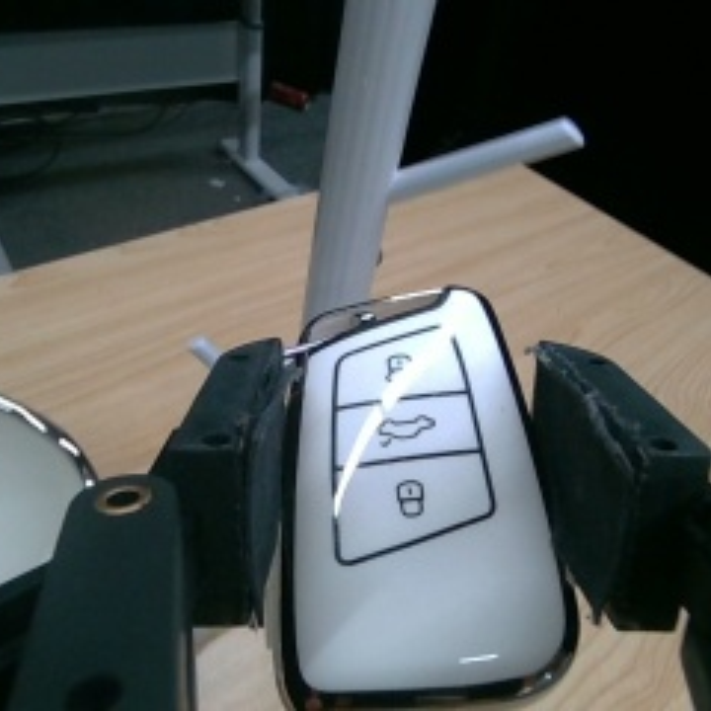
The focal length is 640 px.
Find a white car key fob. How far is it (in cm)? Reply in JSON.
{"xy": [428, 599], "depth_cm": 8.2}
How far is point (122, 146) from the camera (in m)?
1.942
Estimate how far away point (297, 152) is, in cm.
212.6
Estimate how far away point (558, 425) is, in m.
0.092
